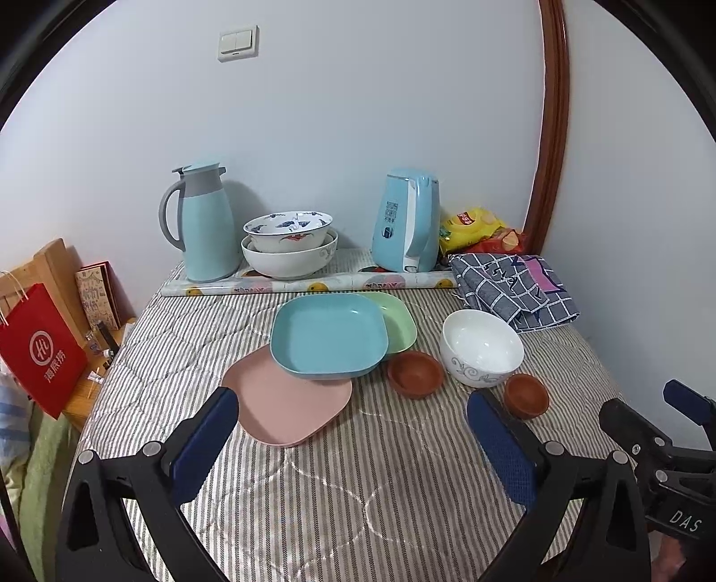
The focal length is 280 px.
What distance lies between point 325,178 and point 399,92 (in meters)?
0.273

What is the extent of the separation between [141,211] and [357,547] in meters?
0.802

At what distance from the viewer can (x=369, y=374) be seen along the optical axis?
360 millimetres

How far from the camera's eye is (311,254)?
1.540 ft

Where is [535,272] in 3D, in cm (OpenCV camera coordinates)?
(39.4, -8.4, 49.8)

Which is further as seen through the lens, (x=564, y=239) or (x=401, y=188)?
(x=564, y=239)

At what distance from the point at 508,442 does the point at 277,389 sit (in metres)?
0.299

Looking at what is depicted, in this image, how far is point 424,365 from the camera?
1.153 feet

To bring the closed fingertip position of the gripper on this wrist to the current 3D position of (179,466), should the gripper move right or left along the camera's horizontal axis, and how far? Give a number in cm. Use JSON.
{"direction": "left", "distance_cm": 5.1}

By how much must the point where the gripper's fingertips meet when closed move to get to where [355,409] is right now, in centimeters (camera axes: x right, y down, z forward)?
(0.2, 8.2, 18.5)

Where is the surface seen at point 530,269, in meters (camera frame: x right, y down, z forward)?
(0.383, -0.090, 0.501)

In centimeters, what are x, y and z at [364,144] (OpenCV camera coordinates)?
(2.5, -37.2, 53.4)

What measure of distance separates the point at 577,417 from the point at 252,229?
682 mm

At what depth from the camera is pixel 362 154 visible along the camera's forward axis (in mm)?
546

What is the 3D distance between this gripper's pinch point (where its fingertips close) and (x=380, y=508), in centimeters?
18.4

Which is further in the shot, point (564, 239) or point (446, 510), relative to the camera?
point (564, 239)

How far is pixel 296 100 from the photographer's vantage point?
454mm

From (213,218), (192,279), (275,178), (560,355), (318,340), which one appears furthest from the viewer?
(275,178)

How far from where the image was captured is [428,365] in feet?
1.143

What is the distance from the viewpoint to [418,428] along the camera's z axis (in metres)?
0.296

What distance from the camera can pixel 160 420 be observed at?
269mm

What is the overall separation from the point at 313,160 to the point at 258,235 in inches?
9.26

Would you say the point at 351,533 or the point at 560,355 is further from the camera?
the point at 560,355

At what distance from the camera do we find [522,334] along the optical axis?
434 mm

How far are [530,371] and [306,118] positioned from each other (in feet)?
2.133

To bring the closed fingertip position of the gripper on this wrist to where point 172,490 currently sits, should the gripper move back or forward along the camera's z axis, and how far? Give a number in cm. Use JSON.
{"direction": "back", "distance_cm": 7.8}

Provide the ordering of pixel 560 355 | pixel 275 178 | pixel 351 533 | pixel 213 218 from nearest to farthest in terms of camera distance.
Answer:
1. pixel 351 533
2. pixel 560 355
3. pixel 213 218
4. pixel 275 178
